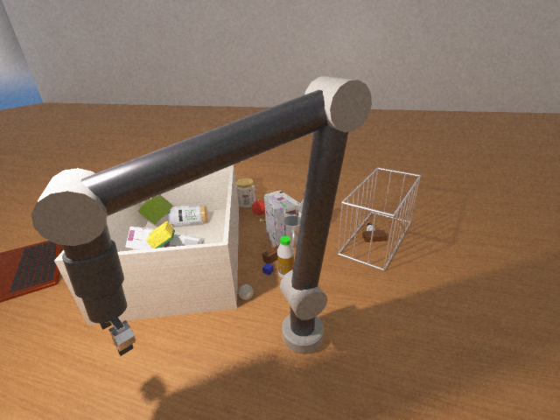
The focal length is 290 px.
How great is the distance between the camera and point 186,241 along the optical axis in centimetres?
87.9

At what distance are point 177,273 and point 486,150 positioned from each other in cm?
206.8

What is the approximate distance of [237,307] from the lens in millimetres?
821

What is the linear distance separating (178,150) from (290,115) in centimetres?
17.0

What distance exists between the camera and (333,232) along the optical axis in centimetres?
113.6

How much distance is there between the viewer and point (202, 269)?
73.8 cm

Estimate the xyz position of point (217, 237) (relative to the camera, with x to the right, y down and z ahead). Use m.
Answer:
(-0.242, 0.107, 1.126)

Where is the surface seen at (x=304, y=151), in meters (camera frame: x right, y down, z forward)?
(0.173, -0.403, 2.019)

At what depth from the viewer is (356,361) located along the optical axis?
669 millimetres

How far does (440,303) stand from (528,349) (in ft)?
0.65

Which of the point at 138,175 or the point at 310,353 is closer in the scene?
the point at 138,175

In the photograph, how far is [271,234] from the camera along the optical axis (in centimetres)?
106.3

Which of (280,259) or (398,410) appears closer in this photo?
(398,410)

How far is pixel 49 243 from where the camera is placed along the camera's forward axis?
110.9 cm

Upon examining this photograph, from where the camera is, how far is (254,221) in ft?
4.02

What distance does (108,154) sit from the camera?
211.5 cm

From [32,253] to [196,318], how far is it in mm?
734

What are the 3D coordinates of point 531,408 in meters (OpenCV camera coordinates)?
(0.495, 0.390, 0.573)

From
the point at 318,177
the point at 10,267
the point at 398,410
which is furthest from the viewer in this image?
the point at 10,267

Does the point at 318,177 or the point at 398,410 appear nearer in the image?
the point at 318,177

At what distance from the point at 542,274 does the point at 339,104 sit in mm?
921

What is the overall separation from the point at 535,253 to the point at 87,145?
2.84 metres

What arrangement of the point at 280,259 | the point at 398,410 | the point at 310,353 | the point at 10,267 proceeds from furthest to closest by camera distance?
1. the point at 10,267
2. the point at 280,259
3. the point at 310,353
4. the point at 398,410
